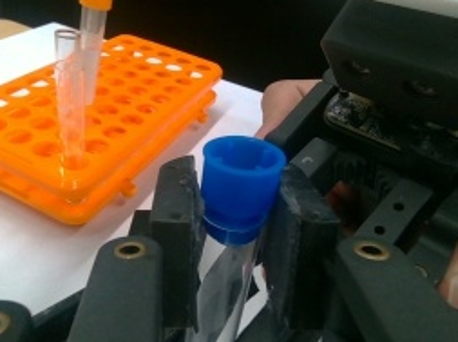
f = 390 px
The real width of the blue cap at (248, 189) is roughly 1.7 cm.
Of the orange rack at (156, 96) and the blue cap at (248, 189), the lower depth value goes to the blue cap.
The camera sees the blue-capped tube at (243, 154) at a depth of 9.8 cm.
